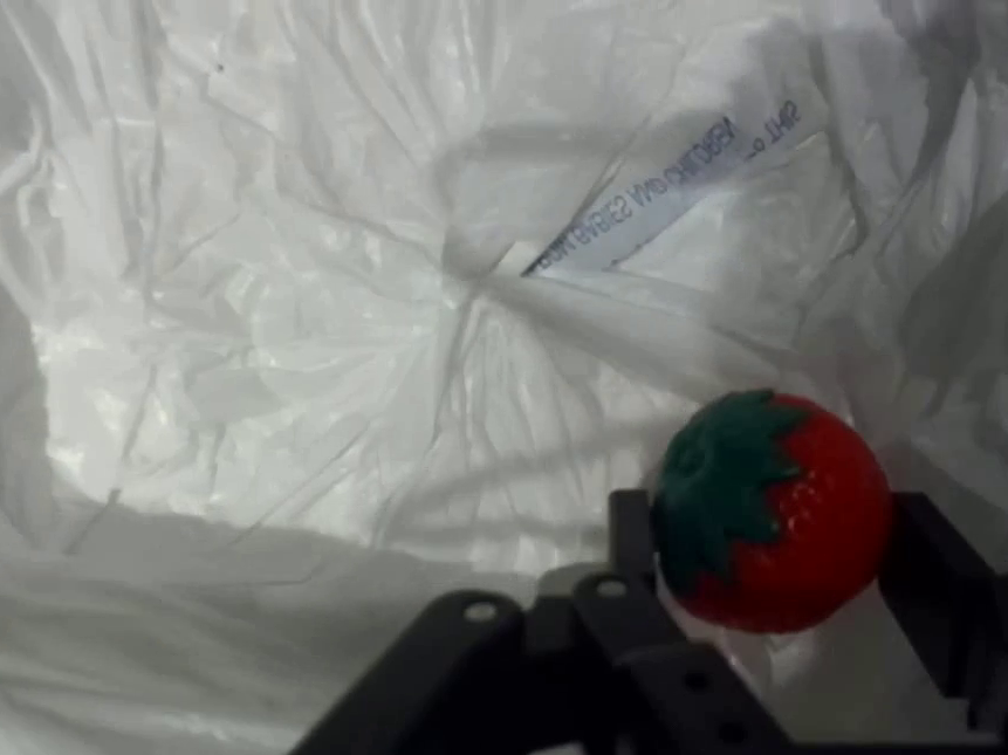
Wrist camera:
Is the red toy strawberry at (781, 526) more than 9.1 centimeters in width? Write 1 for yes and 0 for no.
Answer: 0
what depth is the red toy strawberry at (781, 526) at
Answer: It's 147 millimeters away.
